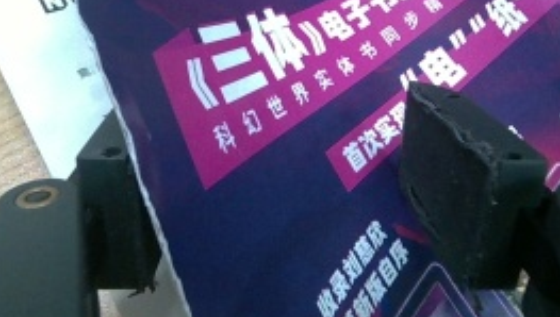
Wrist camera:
depth to the surface at x=490, y=39 (cm) ... 13
camera-to-surface at x=556, y=256 distance (cm) ... 7
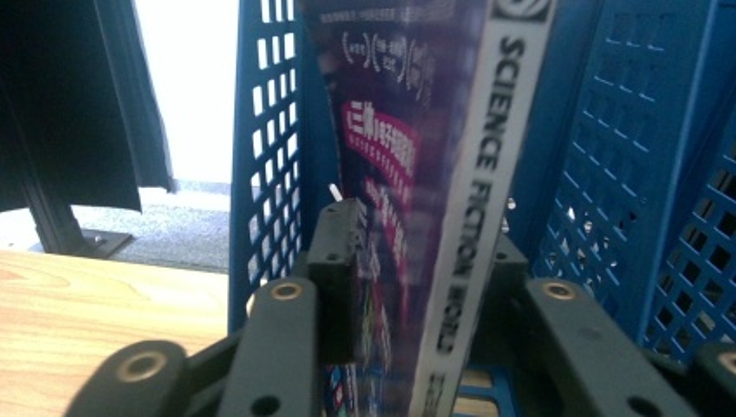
depth to the surface at x=30, y=337 (cm) ... 30
camera-to-surface at x=181, y=245 distance (cm) ... 143
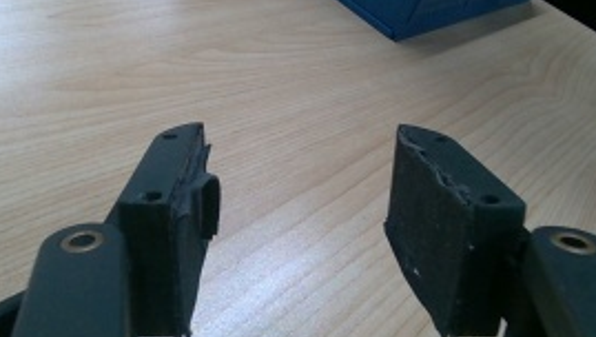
depth to the surface at x=83, y=14 (cm) ... 25
camera-to-surface at x=515, y=156 distance (cm) ... 29
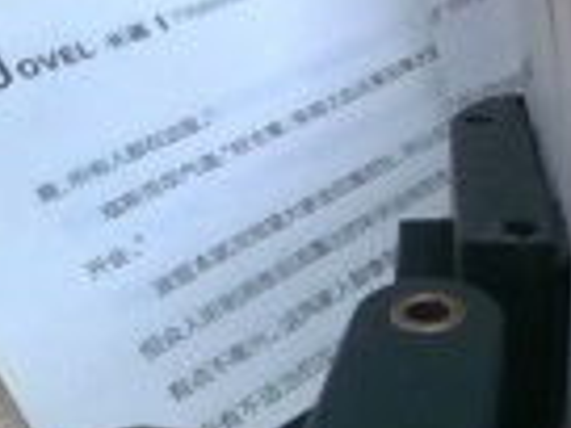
depth to the surface at x=81, y=65 (cm) ... 16
camera-to-surface at x=535, y=199 distance (cm) ... 9
